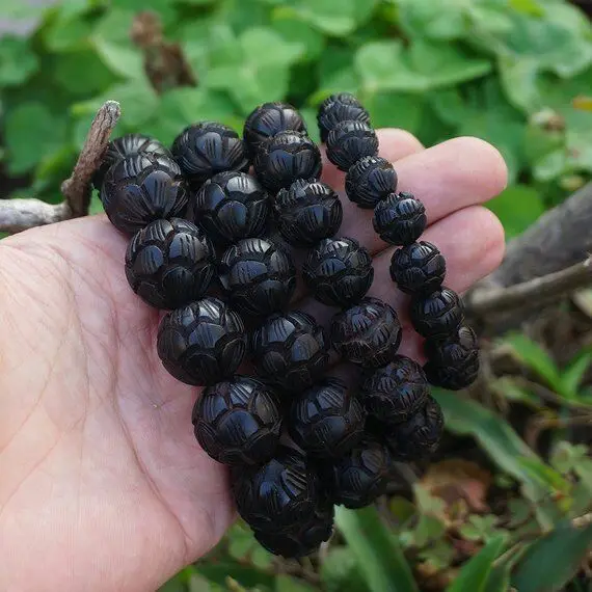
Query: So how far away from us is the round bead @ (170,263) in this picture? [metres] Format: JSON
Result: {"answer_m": 0.242}
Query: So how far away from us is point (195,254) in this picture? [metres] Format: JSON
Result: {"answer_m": 0.245}
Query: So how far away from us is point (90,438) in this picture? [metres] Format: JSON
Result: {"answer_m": 0.240}
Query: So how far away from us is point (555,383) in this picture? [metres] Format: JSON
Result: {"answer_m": 0.313}
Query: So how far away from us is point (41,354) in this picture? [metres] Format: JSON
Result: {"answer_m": 0.238}
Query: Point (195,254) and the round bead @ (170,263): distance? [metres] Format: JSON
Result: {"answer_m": 0.006}
